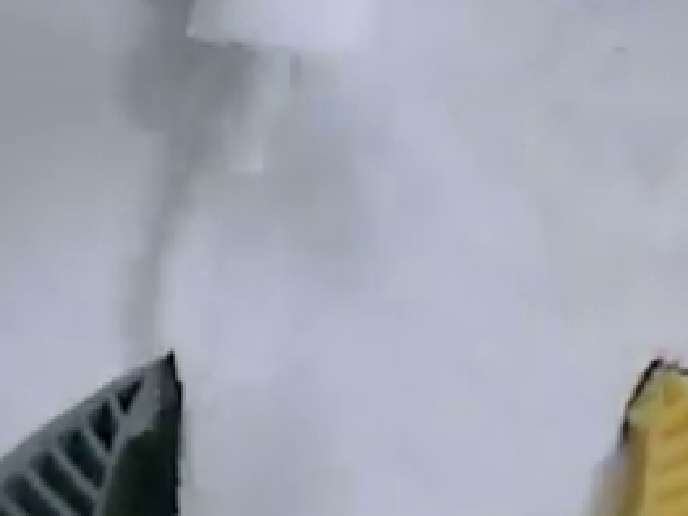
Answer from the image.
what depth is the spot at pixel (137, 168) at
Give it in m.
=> Approximately 0.167 meters.
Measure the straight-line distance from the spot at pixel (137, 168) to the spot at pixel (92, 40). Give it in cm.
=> approx 1.9 centimeters
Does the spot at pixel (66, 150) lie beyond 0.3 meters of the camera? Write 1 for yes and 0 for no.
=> 0
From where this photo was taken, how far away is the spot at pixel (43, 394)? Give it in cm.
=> It's roughly 17.2 centimeters from the lens.
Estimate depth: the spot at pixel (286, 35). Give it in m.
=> I'd estimate 0.150 meters.
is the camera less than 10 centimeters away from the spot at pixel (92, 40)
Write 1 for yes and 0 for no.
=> 0
